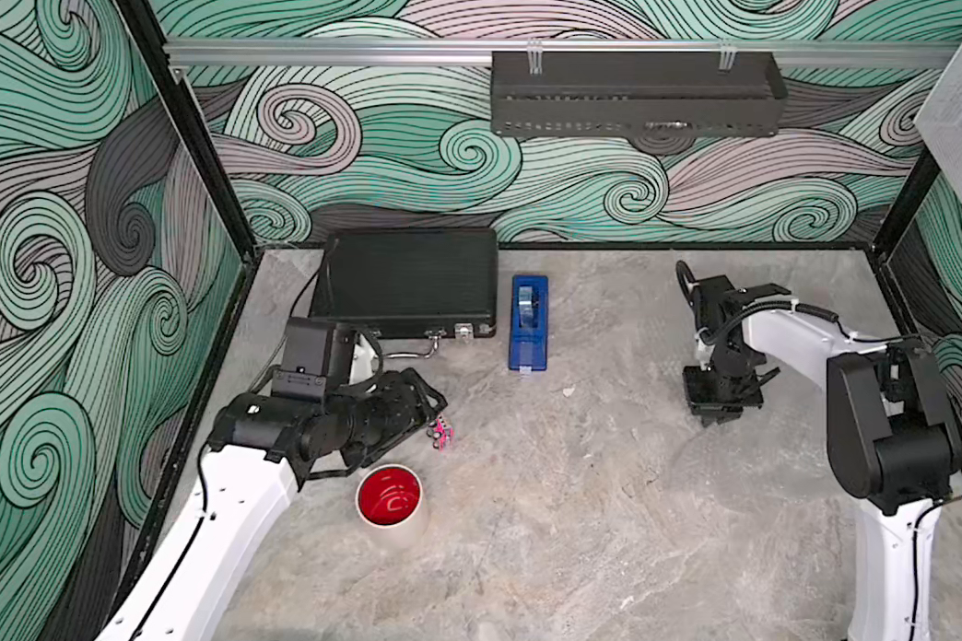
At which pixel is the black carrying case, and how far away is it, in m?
(361, 288), 1.101 m
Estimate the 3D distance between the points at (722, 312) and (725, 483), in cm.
29.3
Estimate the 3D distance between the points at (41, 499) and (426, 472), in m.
0.452
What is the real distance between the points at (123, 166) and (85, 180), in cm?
8.4
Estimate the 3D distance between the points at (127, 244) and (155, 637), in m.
0.669
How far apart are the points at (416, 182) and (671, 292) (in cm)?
48.7
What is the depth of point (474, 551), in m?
0.879
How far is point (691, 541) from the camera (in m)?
0.884
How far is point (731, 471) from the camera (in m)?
0.952
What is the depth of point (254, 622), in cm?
82.1
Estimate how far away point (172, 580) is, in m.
0.441
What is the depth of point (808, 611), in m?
0.831
